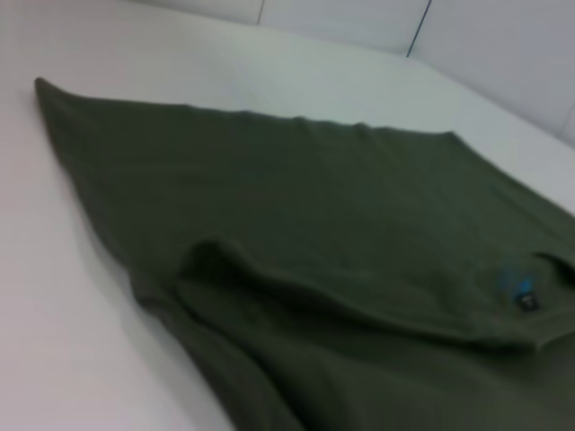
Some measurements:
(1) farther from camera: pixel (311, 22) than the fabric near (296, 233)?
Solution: Yes.
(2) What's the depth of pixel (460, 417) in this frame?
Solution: The camera is 28.3 centimeters from pixel (460, 417).
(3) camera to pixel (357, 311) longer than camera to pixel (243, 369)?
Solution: Yes.
